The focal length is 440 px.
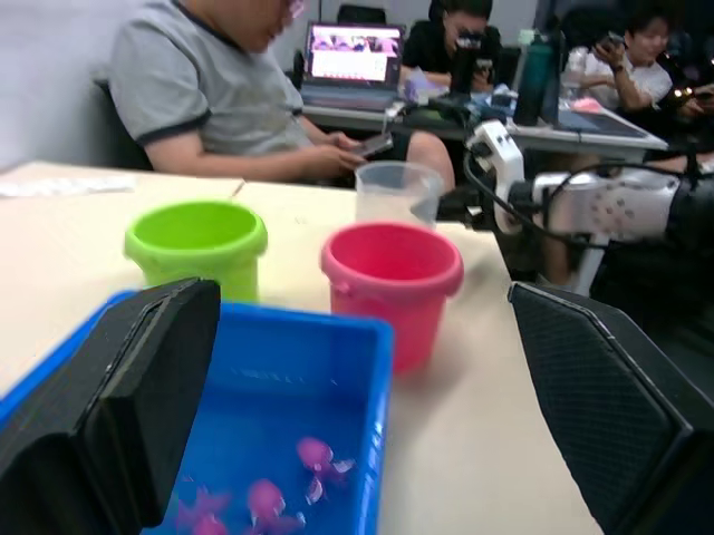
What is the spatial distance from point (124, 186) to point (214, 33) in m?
0.39

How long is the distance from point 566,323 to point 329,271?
26.2 centimetres

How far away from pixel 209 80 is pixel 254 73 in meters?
0.12

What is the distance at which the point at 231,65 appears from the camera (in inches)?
36.96

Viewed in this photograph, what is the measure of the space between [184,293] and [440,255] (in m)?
0.34

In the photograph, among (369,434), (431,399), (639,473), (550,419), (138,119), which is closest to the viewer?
(639,473)

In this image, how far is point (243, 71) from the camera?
964mm

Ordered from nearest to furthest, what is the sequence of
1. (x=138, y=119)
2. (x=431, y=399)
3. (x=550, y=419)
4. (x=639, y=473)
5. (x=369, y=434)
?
1. (x=639, y=473)
2. (x=550, y=419)
3. (x=369, y=434)
4. (x=431, y=399)
5. (x=138, y=119)

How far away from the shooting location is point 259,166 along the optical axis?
89.7 centimetres

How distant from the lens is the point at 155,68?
32.90 inches

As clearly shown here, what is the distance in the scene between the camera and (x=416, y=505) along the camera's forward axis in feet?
0.87

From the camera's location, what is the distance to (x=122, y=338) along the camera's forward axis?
0.07 metres

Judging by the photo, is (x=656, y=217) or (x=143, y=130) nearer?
(x=656, y=217)

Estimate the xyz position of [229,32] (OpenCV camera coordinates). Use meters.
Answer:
(-0.249, -0.489, 0.905)

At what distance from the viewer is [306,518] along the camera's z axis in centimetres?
24.5

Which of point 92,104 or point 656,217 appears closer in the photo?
point 656,217

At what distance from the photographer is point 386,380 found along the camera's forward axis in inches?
9.86

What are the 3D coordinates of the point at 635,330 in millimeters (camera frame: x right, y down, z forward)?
(48, 11, 72)

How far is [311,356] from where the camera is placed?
30.8 centimetres

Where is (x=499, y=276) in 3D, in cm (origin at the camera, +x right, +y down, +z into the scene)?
(17.7, 1.1, 51.5)

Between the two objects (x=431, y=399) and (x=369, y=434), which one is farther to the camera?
(x=431, y=399)

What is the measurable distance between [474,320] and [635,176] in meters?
0.20

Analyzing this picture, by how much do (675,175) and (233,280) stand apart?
40.2cm
